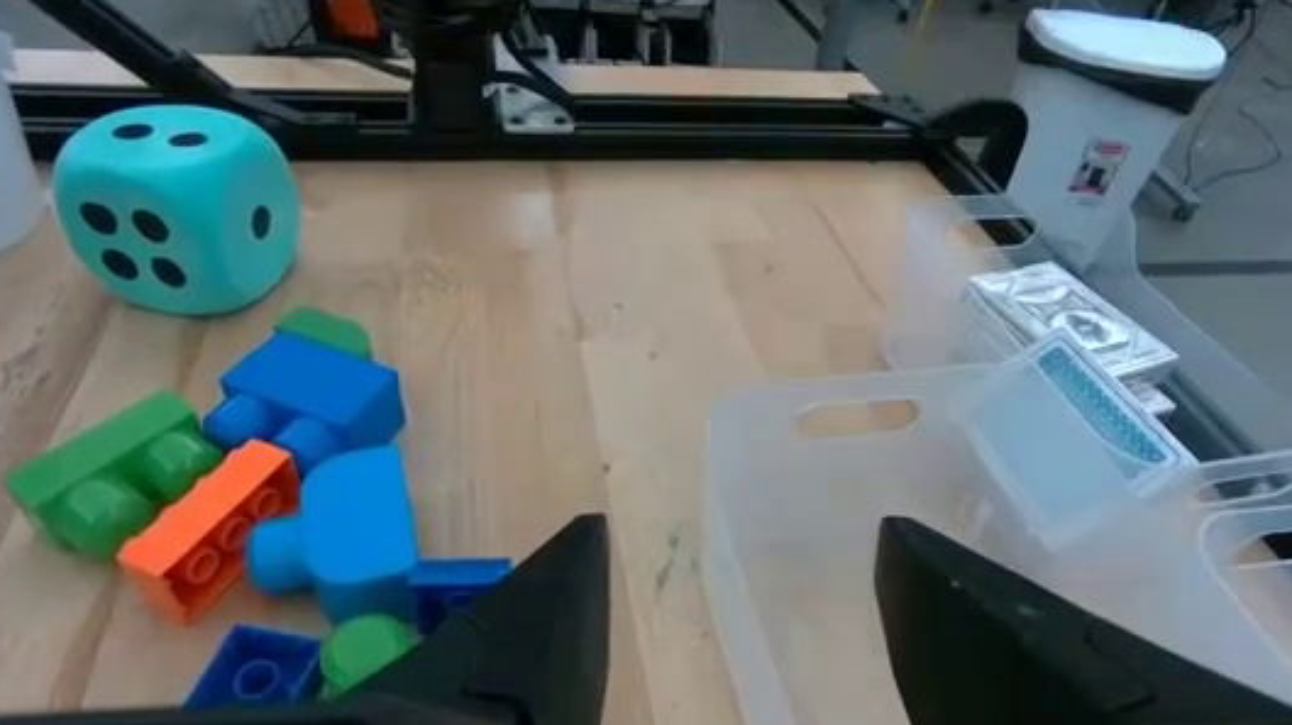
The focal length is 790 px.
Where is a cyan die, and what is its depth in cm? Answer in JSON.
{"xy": [174, 189], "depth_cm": 36.2}
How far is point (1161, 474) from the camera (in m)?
0.29
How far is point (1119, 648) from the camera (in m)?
0.07
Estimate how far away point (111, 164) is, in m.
0.36
